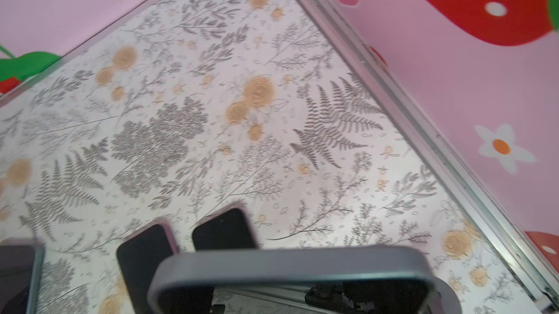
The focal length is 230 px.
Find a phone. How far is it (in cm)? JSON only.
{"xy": [224, 233], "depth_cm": 28.6}
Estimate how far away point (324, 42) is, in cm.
33.2
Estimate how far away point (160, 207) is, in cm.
31.0
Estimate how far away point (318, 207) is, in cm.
28.9
